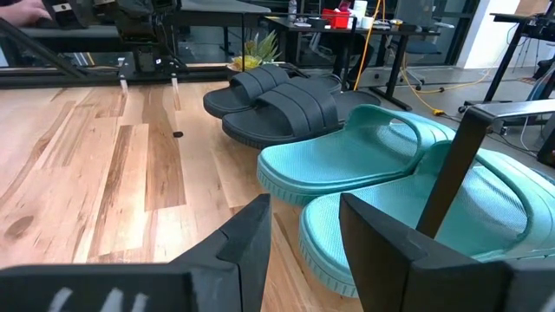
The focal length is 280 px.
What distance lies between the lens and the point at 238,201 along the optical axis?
32.2cm

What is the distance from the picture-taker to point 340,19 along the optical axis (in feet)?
7.920

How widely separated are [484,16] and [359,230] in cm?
576.1

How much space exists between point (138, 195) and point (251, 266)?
298 mm

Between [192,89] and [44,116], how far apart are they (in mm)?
274

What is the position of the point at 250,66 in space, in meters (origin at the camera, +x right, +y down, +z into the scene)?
(-0.066, -0.190, 0.587)

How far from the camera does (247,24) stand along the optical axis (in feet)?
3.328

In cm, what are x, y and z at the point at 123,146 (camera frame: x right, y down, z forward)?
(-23.3, -1.6, 41.1)

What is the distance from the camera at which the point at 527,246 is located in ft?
0.665

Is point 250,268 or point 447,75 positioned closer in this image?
point 250,268

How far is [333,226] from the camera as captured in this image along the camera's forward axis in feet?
0.608

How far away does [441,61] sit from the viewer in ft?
16.332

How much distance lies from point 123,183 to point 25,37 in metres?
0.480

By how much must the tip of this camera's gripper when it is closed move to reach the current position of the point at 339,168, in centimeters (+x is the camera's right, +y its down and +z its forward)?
(4.0, -0.8, 13.9)

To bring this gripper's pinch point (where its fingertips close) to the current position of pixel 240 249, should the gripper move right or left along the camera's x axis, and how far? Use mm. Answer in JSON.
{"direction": "left", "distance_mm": 20}

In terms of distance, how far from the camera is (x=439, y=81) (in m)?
4.221

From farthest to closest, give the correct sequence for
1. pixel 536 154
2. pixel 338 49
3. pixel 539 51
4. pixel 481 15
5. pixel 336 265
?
pixel 481 15 → pixel 539 51 → pixel 338 49 → pixel 536 154 → pixel 336 265

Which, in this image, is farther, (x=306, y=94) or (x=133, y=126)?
(x=133, y=126)

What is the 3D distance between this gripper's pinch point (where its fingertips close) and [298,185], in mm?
107

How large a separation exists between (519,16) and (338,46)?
1.625 meters

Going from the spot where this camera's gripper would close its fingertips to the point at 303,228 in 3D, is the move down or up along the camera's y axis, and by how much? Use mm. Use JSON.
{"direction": "down", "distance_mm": 29}

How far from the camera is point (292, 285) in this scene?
23.7cm

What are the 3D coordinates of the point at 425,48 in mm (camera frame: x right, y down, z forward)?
(1778, -1340, 3458)

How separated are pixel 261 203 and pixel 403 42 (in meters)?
3.607

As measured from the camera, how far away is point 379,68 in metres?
3.892

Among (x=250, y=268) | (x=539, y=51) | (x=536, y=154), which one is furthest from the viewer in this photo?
(x=539, y=51)

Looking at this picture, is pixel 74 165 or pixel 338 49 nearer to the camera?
pixel 74 165
